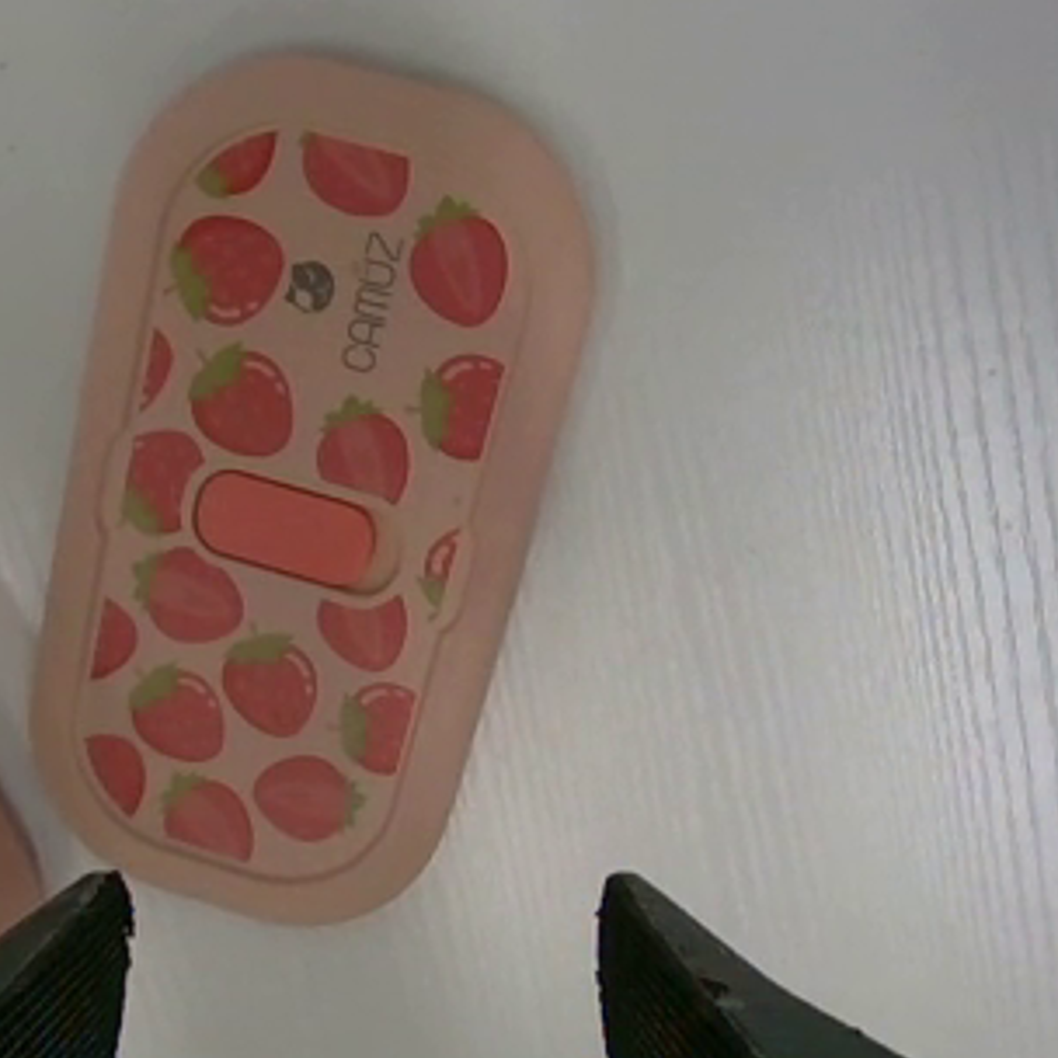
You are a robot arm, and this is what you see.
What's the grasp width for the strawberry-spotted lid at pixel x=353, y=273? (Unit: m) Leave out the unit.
0.102
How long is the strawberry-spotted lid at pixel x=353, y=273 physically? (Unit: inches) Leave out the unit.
7.3
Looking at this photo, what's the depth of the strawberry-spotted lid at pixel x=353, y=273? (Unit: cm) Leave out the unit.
28.0
